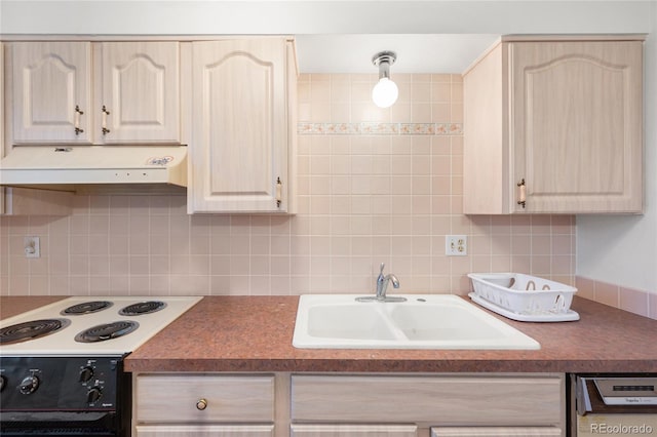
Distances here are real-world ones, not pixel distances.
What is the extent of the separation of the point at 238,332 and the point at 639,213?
5.45 ft

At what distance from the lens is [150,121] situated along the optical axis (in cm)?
130

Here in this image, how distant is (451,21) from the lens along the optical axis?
129cm

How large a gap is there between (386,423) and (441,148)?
1269 millimetres

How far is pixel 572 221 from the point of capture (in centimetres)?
162

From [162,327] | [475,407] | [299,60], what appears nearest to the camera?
[475,407]

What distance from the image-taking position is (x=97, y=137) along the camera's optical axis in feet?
4.28

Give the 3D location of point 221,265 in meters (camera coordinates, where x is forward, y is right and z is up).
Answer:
(1.62, -0.56, -0.24)

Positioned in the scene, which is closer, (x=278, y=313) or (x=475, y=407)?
(x=475, y=407)

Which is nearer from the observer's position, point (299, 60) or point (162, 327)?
point (162, 327)

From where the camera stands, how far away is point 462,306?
143 centimetres

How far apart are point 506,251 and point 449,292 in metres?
0.37

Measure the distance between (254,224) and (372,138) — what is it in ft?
2.49

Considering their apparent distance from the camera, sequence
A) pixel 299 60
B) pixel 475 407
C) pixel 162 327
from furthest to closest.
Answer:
pixel 299 60
pixel 162 327
pixel 475 407

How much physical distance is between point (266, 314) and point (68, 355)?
65 centimetres

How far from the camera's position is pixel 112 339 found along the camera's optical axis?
103cm

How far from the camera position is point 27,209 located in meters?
1.37

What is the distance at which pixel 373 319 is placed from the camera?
1.45 meters

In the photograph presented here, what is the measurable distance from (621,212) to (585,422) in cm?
84

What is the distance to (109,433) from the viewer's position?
912 mm

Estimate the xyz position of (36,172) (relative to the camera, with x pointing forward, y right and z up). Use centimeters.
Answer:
(115, -108, 17)

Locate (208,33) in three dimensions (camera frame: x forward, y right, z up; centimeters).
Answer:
(130, -50, 77)
